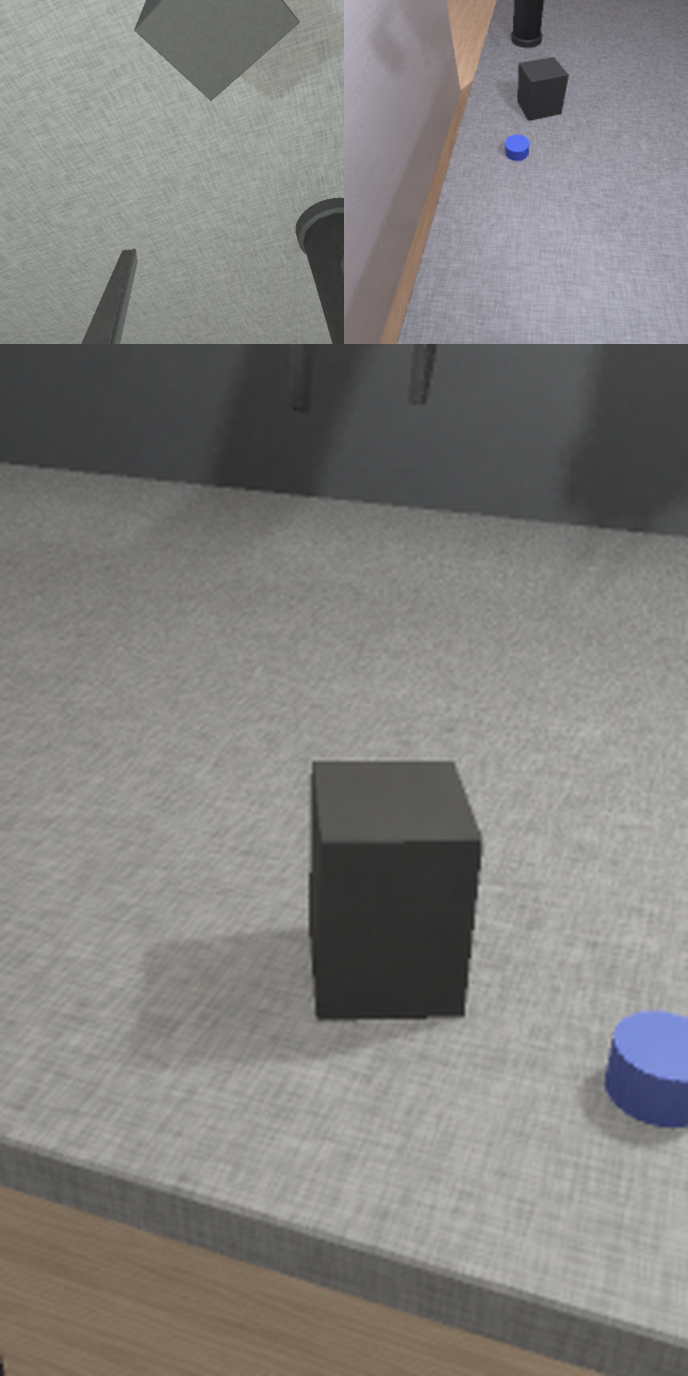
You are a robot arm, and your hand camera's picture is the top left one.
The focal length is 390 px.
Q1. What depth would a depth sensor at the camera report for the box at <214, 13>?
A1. 9.3 inches.

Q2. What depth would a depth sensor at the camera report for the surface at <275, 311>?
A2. 22.9 inches.

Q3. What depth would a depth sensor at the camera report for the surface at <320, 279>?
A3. 15.6 inches.

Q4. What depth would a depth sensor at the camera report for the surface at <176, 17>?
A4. 9.4 inches.

